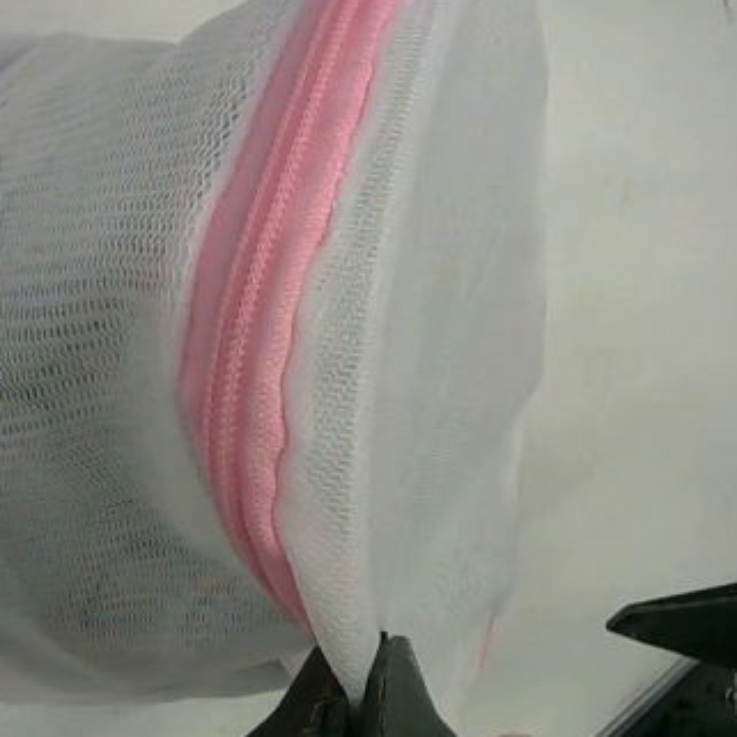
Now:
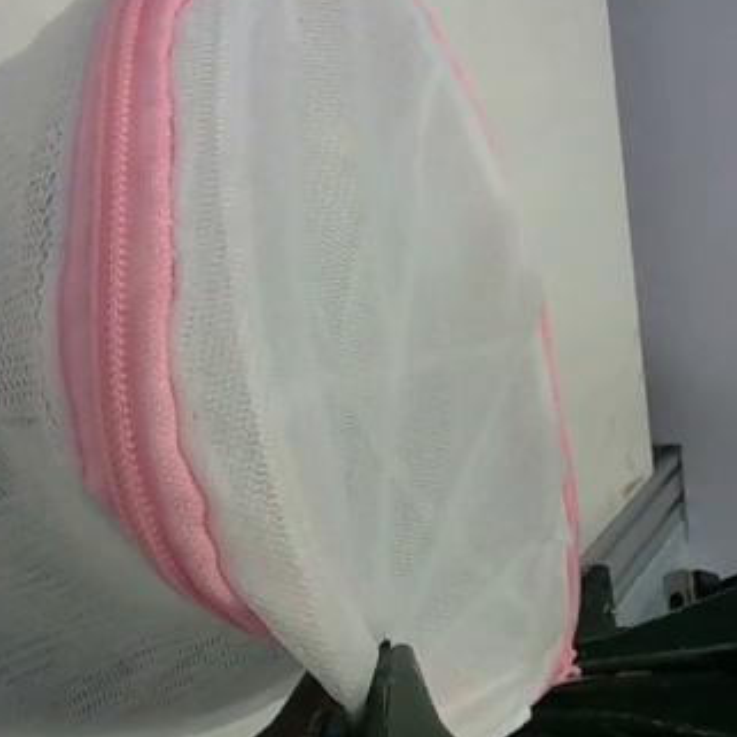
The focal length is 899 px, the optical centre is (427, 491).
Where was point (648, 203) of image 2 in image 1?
out of view
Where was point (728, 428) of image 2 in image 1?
out of view
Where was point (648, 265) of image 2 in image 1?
out of view
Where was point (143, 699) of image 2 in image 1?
moved
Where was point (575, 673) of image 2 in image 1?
moved
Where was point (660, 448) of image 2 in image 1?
out of view
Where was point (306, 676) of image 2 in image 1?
on the gripper
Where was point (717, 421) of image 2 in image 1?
out of view
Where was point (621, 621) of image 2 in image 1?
out of view
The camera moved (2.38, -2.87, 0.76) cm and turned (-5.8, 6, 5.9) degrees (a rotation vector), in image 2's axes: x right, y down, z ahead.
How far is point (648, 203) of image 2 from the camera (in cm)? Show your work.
In image 1: out of view, so can't triangulate
Estimated depth: about 73.9 cm
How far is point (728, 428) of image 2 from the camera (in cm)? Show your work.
In image 1: out of view, so can't triangulate
Estimated depth: about 78.5 cm
